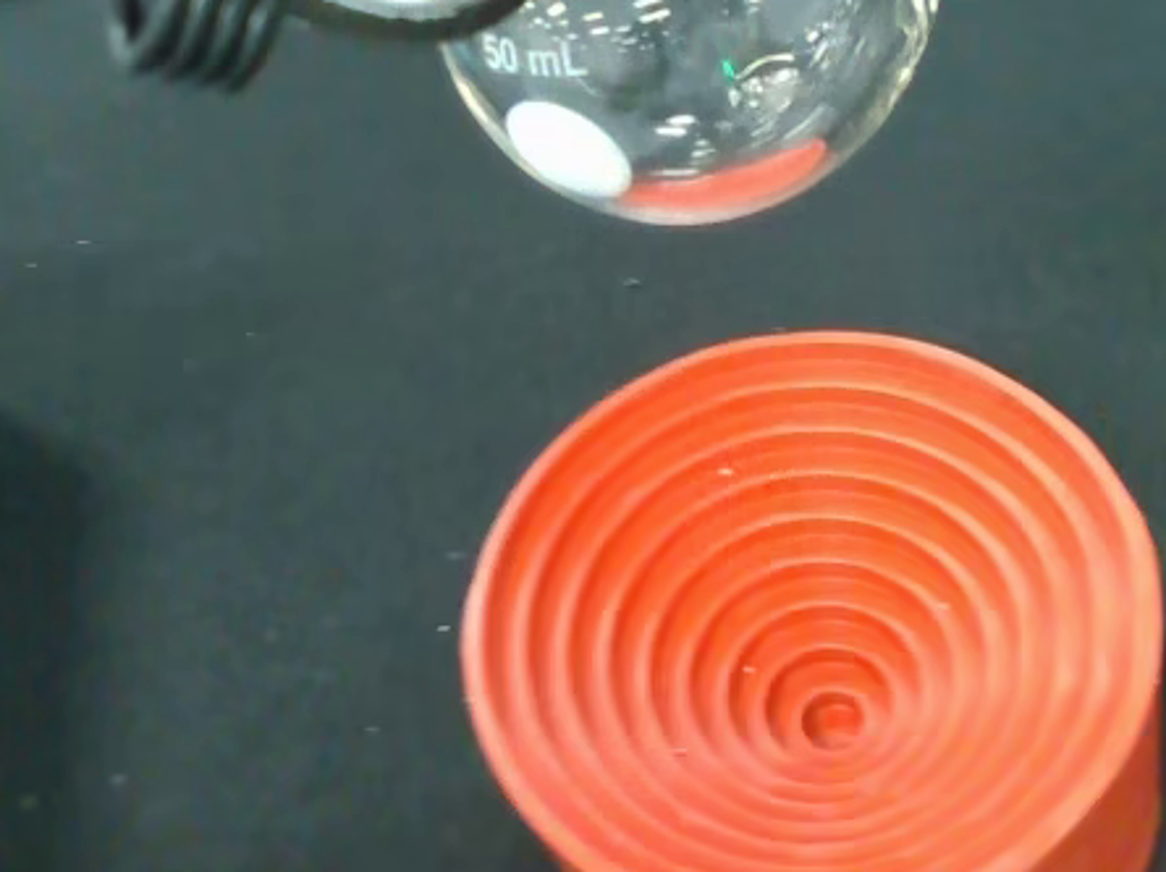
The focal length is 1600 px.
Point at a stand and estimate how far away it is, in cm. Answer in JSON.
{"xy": [821, 674], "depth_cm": 25.8}
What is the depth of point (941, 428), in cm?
24.7
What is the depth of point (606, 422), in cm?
25.5
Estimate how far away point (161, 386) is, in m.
0.36
